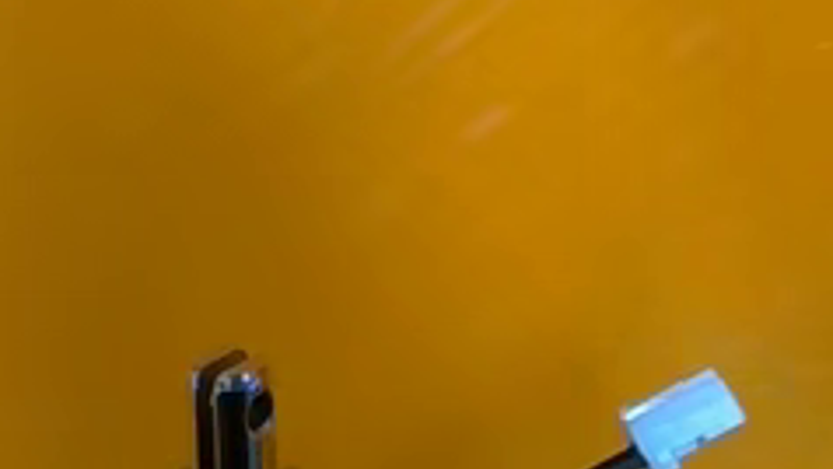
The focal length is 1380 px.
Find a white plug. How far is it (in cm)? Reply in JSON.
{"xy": [687, 421], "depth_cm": 13.1}
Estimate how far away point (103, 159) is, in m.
0.12
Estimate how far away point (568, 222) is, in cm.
12.8
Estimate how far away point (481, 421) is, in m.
0.13
